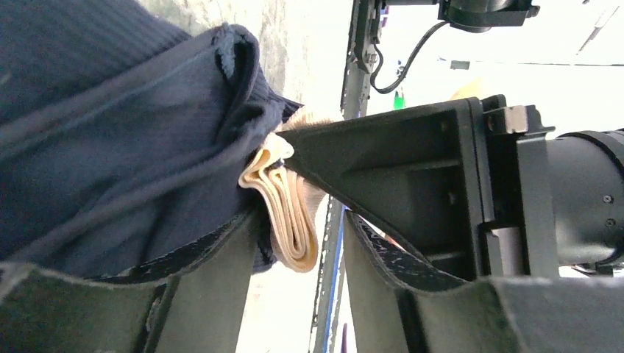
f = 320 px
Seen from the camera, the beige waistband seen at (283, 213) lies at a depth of 14.2 centimeters.
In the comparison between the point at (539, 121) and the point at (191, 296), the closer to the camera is the point at (191, 296).
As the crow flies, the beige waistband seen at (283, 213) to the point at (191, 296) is 7.3 centimeters.
